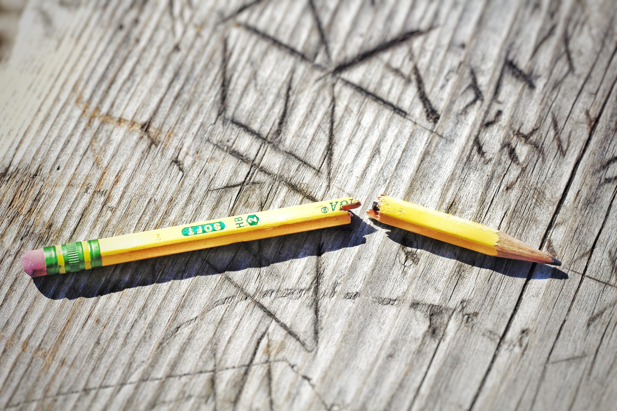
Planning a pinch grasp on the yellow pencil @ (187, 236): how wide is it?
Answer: 0.6 cm.
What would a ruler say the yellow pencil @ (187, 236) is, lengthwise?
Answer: 9.8 cm.
